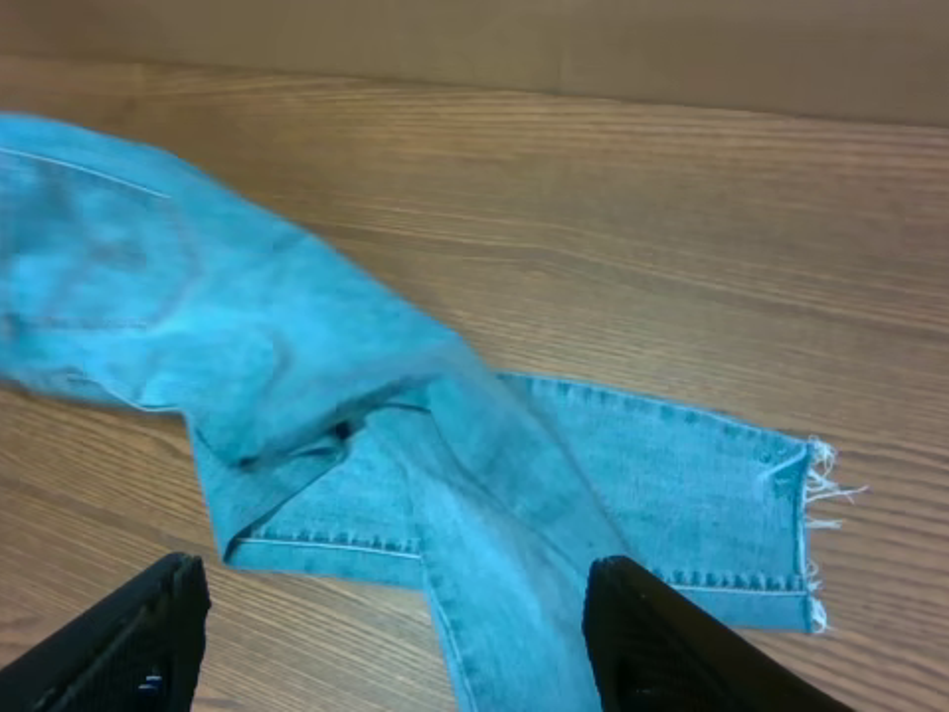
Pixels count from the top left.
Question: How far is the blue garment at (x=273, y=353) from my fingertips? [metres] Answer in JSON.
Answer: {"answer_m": 0.378}

